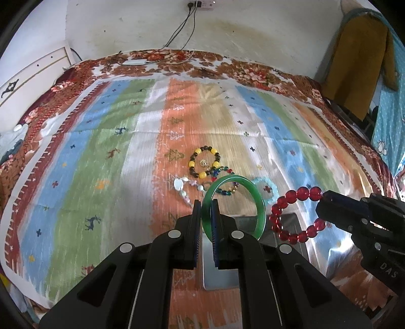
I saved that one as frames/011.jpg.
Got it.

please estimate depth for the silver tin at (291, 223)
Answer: I'd estimate 190 mm.
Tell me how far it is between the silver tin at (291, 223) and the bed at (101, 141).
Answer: About 421 mm.
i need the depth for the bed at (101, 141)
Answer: 314 mm.
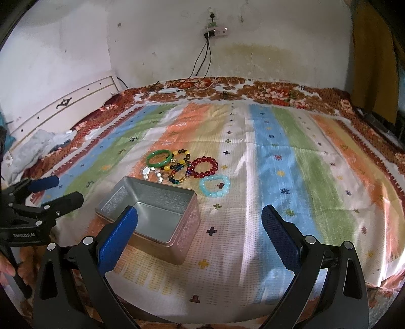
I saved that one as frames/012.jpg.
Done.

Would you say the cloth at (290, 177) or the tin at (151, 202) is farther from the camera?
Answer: The cloth sits farther back.
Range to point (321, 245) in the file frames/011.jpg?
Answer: Point (321, 245) in the file frames/011.jpg sits about 224 mm away.
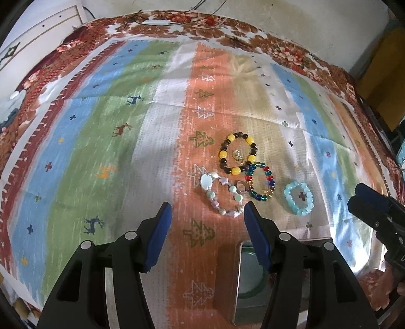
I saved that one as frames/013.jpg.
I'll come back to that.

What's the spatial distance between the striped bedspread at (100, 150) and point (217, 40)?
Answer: Looks like 670 mm.
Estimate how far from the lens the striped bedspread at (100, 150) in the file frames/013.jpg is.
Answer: Around 221 mm.
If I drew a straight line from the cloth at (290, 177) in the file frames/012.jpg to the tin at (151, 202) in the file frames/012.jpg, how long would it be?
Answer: Looks like 311 mm.
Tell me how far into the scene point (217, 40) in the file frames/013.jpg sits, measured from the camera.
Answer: Roughly 558 mm from the viewpoint.
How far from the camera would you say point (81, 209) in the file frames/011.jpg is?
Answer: Maybe 202 mm.
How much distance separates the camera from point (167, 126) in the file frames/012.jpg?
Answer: 579 mm.
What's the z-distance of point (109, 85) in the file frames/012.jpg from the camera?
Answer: It's 1080 mm away.
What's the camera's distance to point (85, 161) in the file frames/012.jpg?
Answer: It's roughly 439 mm from the lens.
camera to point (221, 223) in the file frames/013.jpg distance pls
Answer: Roughly 207 mm.
